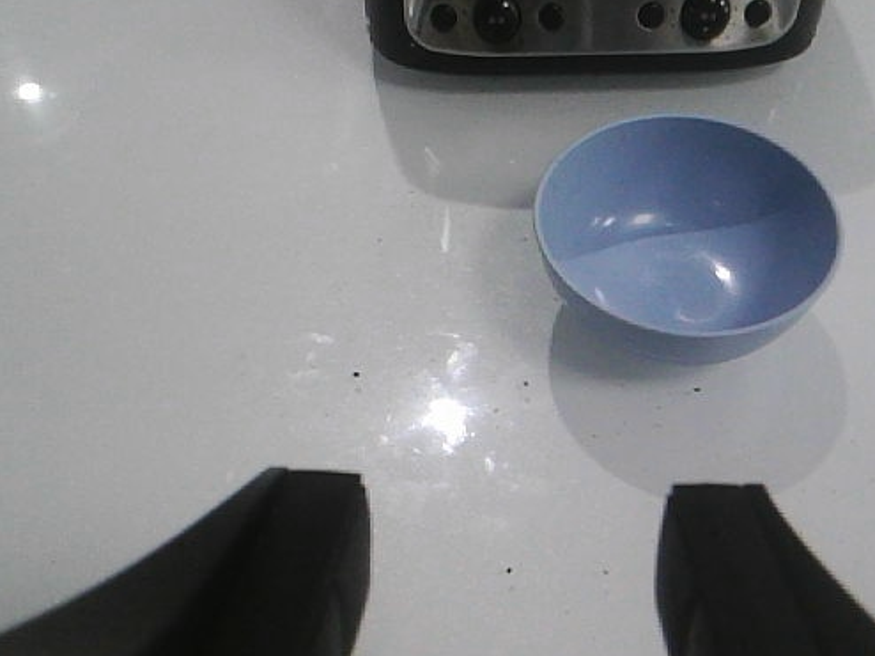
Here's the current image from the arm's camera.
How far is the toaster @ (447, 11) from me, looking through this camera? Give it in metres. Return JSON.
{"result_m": 0.485}
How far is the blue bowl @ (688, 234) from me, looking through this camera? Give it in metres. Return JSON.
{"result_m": 0.445}
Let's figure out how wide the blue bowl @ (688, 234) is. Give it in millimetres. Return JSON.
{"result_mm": 131}
